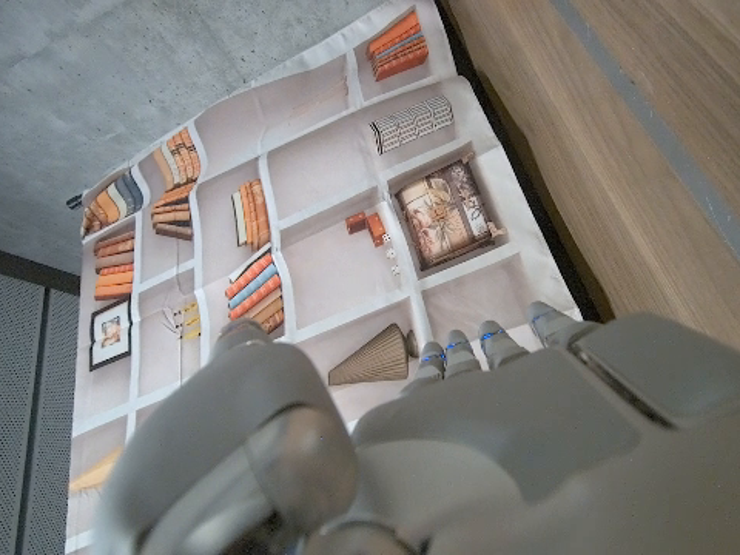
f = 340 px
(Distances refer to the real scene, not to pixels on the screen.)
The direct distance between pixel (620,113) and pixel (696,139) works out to 7.8 cm.
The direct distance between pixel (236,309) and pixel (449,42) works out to 60.8 cm.
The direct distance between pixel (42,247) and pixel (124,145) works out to 57.2 cm.
